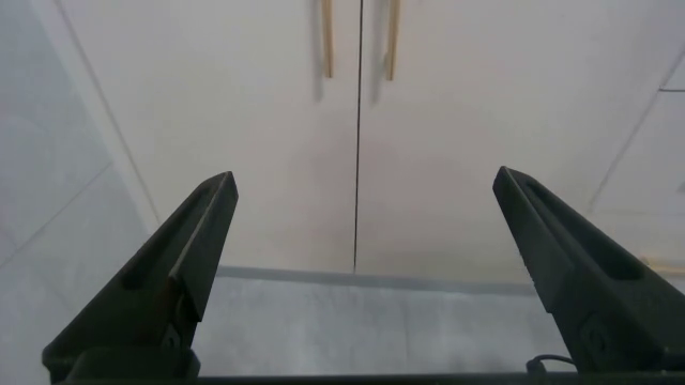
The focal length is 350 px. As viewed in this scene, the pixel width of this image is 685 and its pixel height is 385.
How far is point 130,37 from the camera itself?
464 mm

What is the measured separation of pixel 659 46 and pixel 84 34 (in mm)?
740

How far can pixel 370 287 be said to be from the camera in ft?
2.861

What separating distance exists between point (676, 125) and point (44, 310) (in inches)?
37.32

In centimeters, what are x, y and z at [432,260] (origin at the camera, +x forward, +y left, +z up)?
(72.4, -19.0, -13.3)

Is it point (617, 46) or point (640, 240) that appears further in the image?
point (640, 240)

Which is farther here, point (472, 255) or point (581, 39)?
point (472, 255)

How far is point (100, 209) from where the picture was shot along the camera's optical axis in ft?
1.922

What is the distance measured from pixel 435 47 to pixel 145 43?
38.5cm

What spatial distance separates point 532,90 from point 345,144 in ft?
0.900

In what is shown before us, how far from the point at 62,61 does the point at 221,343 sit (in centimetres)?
60.7

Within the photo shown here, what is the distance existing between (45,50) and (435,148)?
564 millimetres

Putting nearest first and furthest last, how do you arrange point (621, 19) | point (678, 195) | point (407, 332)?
point (621, 19) < point (678, 195) < point (407, 332)

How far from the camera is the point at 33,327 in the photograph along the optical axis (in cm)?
48.2

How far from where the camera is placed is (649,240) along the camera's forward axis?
656 mm

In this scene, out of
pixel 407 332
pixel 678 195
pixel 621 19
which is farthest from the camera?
pixel 407 332

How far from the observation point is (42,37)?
0.463m

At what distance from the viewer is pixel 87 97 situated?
1.730 ft

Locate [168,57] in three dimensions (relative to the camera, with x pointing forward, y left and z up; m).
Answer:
(0.478, 0.237, 0.192)

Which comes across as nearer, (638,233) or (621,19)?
(621,19)

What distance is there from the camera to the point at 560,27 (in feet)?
1.375

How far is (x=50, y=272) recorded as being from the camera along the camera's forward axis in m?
0.502

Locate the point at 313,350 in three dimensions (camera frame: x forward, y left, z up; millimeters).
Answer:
(764, 61, -337)
